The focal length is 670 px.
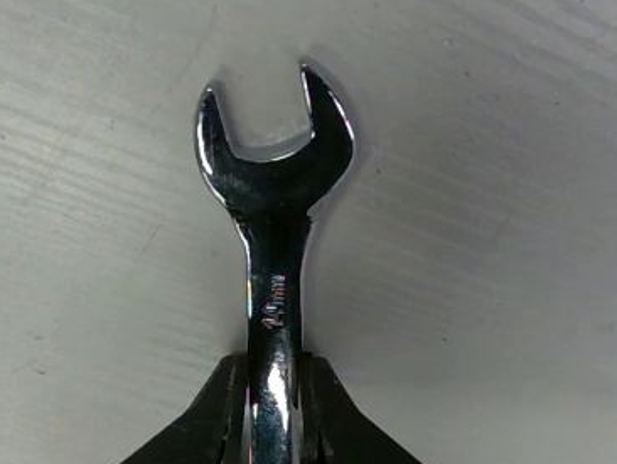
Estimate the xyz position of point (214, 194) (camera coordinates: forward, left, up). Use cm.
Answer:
(12.6, 1.8, 0.7)

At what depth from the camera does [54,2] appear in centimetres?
11.0

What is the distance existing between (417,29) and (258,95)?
0.029m

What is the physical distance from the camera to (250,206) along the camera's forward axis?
0.417 feet

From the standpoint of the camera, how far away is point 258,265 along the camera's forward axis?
0.432 ft

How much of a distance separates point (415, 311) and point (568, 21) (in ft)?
0.203

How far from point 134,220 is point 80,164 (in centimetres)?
1.5

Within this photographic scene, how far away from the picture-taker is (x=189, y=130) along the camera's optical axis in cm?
12.1

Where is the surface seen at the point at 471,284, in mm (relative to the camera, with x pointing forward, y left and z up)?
(139, -33, -11)

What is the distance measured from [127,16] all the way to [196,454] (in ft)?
0.237

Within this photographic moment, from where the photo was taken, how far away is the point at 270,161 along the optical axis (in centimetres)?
12.4

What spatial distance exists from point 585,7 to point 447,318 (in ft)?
0.210

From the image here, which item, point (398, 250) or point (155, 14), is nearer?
point (155, 14)

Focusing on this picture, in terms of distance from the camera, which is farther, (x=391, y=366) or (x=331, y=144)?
(x=391, y=366)

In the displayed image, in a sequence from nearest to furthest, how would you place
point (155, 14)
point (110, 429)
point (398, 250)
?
point (155, 14), point (398, 250), point (110, 429)

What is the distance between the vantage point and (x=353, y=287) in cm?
13.8

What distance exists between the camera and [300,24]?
0.114 metres

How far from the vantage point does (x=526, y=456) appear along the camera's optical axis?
162 mm

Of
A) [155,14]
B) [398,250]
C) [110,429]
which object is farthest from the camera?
[110,429]

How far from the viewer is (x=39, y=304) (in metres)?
0.137

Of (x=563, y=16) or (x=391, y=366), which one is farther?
(x=391, y=366)

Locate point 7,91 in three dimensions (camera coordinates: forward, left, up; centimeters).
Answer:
(11.7, 5.4, 2.5)

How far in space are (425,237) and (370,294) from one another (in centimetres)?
1.7
